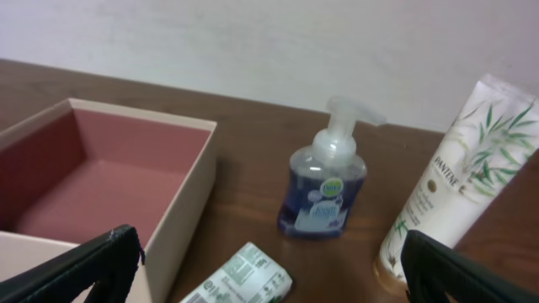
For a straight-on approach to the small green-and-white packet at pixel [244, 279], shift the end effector 0.020m left and 0.128m down.
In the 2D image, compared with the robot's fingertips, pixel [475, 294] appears lower.
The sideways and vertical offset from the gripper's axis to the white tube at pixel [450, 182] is 0.137m right and 0.035m down.
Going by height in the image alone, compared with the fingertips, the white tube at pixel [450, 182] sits higher.
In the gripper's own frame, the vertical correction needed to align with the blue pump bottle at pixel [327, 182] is 0.066m down.
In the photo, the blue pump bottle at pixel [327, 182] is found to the right of the gripper.
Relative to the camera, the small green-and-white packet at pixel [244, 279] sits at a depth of 0.236m.
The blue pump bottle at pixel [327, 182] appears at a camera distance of 0.263m.
